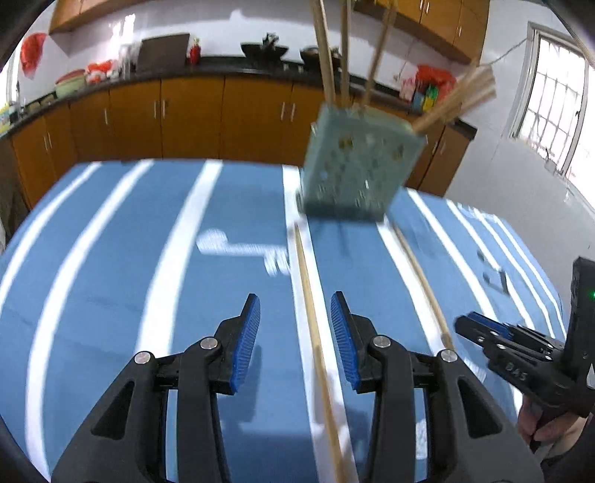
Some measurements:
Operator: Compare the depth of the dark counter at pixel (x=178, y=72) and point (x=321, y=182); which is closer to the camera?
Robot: Should be point (x=321, y=182).
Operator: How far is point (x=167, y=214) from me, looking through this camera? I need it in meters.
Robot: I'd estimate 0.247 meters.
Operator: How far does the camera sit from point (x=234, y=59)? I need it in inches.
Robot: Its depth is about 49.5 inches.
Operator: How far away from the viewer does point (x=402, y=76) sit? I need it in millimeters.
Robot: Roughly 1492 millimeters.
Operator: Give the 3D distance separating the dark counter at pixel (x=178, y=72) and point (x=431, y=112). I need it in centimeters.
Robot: The distance is about 130.1 centimeters.
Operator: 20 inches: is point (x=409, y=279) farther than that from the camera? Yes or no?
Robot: no
